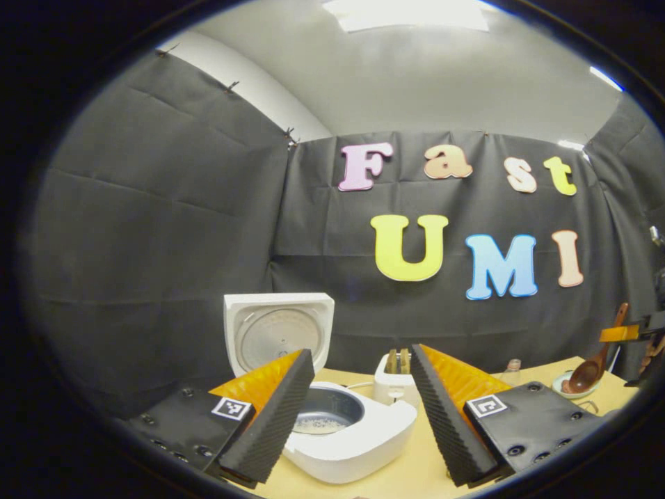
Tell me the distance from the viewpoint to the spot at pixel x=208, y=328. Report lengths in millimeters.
Approx. 812 mm.

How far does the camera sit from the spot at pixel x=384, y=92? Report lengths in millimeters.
Approx. 2032 mm.

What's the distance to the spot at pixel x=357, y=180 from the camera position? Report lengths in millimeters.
Approx. 1183 mm.

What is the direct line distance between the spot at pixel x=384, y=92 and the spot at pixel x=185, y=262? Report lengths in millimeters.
Approx. 2825 mm.

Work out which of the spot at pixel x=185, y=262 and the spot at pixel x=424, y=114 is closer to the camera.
The spot at pixel x=185, y=262.

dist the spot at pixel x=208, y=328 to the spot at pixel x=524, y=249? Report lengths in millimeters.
Approx. 1482 mm.

